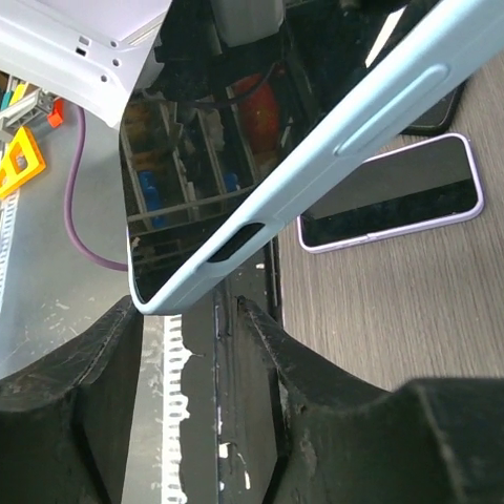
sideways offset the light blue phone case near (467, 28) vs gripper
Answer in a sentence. For the fingers to line up with the light blue phone case, the hand should shift 0.032 m to the right.
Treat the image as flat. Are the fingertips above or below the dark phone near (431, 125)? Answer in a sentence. The fingertips appear below the dark phone near (431, 125) in the image.
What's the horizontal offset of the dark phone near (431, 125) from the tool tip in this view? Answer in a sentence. The side-to-side move that centers the gripper on the dark phone near (431, 125) is 0.202 m to the right.
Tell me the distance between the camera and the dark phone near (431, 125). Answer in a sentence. Relative to the camera, the dark phone near (431, 125) sits at a depth of 0.386 m.
